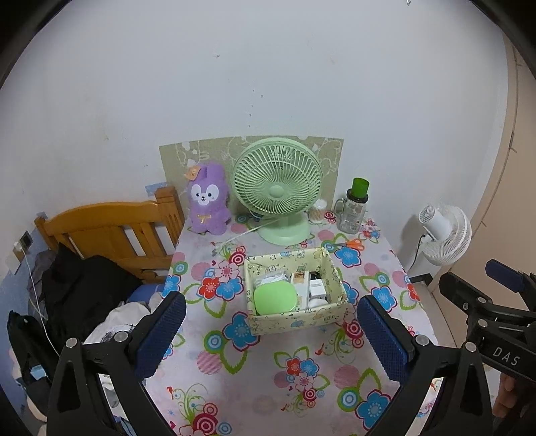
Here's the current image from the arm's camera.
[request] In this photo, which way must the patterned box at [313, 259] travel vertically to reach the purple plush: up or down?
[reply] Up
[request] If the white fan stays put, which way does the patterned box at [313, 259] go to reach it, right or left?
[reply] Right
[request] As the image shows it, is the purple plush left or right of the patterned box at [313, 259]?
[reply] Left
